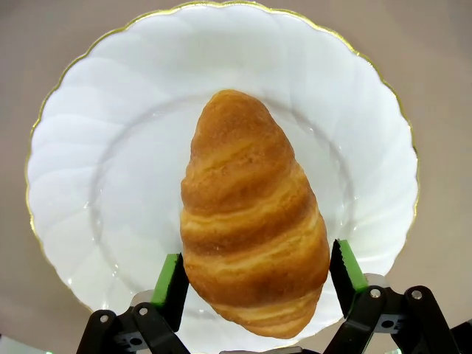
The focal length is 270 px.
[request] If I push the white plate located at (88, 185) from its left side, will it move away from the centre or toward the centre of the photo?
[A] away from the centre [B] toward the centre
[reply] [B] toward the centre
[request] Which half, bottom or top, does the white plate located at (88, 185) occupy after the frame is given a three-quarter turn clockwise?
[A] top [B] bottom
[reply] [B] bottom
